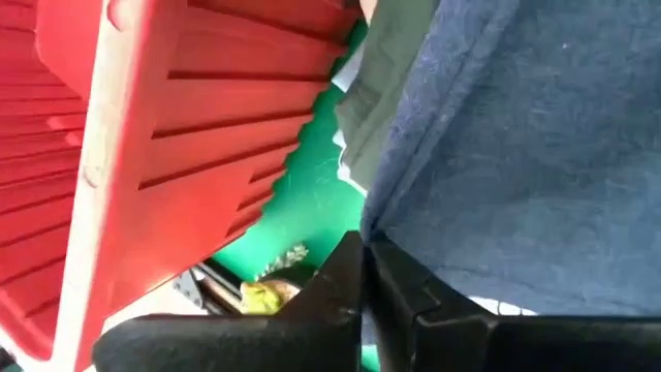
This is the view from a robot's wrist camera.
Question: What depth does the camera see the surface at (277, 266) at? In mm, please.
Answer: about 397 mm

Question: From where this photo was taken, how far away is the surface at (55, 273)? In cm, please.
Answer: about 25.4 cm

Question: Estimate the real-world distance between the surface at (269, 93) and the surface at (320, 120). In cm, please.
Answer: about 11.7 cm

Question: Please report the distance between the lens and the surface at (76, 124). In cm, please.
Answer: about 38.3 cm

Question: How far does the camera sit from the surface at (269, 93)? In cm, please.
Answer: about 21.2 cm

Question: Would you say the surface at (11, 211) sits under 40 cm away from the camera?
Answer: yes

